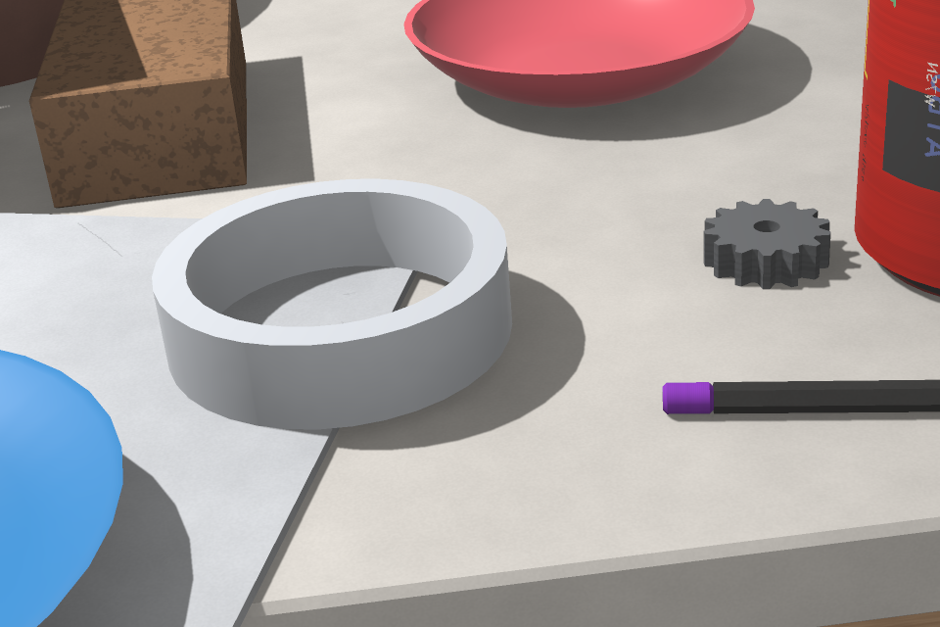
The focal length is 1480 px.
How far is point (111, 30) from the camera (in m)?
0.527
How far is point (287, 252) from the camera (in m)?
0.428
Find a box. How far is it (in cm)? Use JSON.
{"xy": [142, 100], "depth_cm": 47.9}
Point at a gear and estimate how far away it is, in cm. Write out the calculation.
Position in the image: (767, 243)
Opposite edges: (704, 243), (829, 243)
Size in pixels = 829 - 704 = 125 px
True size ≈ 3.5 cm
Distance = focal length · true size / size in pixels = 1480 · 3.5 / 125 = 41.4 cm
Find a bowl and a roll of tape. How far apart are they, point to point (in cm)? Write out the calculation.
Bowl: at (574, 45), depth ≈ 58.1 cm
Roll of tape: at (344, 356), depth ≈ 35.2 cm
Difference across the image ≈ 13.5 cm
Depth difference = 58.1 - 35.2 = 22.9 cm
Distance = √(difference across the image² + depth difference²) = √(13.5² + 22.9²) = 26.6 cm
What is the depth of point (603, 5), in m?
0.597
